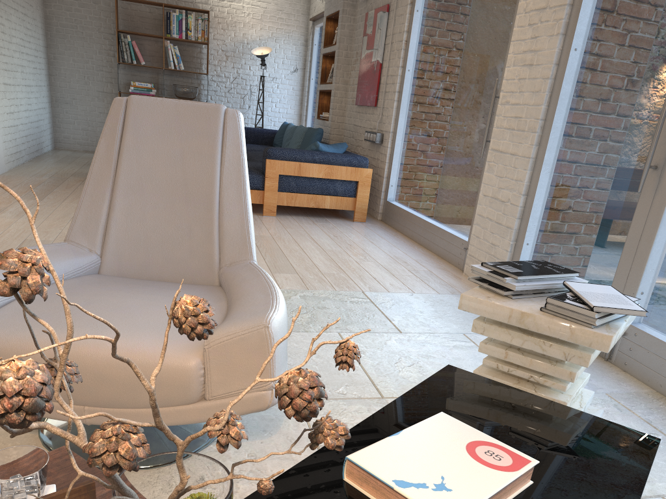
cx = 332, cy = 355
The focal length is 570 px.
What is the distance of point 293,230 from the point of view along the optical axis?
5.10m

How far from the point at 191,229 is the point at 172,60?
8000mm

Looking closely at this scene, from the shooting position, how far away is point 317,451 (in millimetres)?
1224

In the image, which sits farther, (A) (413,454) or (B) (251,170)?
(B) (251,170)

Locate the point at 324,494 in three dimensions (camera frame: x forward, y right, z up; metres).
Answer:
(1.09, -0.02, -0.27)

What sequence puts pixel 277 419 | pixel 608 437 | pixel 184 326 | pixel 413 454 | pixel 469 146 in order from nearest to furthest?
pixel 184 326 < pixel 413 454 < pixel 608 437 < pixel 277 419 < pixel 469 146

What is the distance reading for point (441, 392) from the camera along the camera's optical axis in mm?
1560

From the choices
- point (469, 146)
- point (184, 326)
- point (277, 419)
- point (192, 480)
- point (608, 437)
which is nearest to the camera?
point (184, 326)

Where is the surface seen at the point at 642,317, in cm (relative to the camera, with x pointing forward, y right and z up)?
(278, 152, 18)

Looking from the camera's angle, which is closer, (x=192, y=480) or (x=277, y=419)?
(x=192, y=480)

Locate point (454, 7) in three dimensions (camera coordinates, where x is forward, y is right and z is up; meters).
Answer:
(4.63, 0.99, 2.84)

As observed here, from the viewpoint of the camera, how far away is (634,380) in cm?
271

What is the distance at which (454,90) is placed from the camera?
462cm

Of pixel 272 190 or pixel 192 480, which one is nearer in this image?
pixel 192 480

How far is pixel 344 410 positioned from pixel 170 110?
1231 mm

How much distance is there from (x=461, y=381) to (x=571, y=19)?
8.74ft

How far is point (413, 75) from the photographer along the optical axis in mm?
5418

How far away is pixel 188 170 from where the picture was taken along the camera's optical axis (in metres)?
1.97

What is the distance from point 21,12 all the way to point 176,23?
2.22 metres

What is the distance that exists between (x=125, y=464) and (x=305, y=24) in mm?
10263

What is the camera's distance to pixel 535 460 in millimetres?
1183

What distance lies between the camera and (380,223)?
5938mm

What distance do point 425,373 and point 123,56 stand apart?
324 inches
